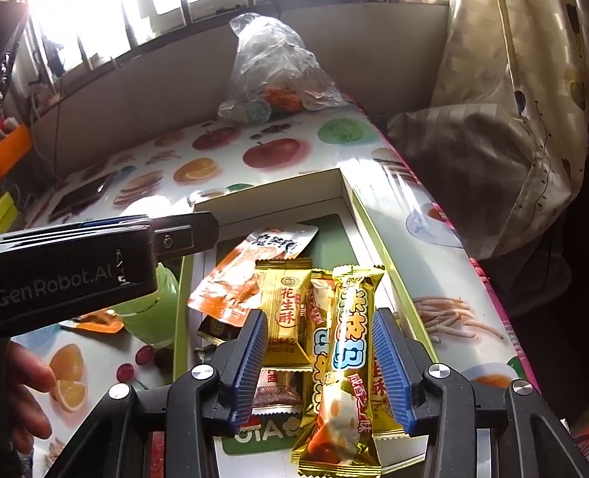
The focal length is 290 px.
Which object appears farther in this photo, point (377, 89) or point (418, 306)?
point (377, 89)

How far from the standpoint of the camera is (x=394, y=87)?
57.0 centimetres

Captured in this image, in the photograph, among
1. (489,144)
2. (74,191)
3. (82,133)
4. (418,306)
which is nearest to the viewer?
(418,306)

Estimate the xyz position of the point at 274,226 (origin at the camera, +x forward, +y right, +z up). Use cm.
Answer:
(26.9, -1.9, 1.2)

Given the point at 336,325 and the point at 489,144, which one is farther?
the point at 489,144

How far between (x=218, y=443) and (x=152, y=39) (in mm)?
697

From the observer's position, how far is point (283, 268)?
0.191 meters

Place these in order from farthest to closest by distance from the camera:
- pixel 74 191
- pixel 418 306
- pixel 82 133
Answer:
pixel 82 133, pixel 74 191, pixel 418 306

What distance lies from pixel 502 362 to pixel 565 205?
41.2cm

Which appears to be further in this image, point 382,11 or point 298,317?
point 382,11

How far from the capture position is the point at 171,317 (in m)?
0.189

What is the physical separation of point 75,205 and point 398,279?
55.0 cm

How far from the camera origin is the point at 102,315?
22.9cm

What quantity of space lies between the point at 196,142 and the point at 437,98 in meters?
0.509

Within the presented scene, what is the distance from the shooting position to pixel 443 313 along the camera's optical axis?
6.90 inches

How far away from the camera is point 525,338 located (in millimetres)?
489

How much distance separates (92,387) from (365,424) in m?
0.228

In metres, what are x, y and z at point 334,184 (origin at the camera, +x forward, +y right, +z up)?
(0.275, 0.038, 0.053)

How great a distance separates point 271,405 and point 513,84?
550 millimetres

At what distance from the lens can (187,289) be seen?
0.205 m

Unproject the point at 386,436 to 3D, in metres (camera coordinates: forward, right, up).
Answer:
(0.122, 0.047, -0.105)

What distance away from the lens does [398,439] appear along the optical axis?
0.125 metres

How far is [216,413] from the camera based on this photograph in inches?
2.59
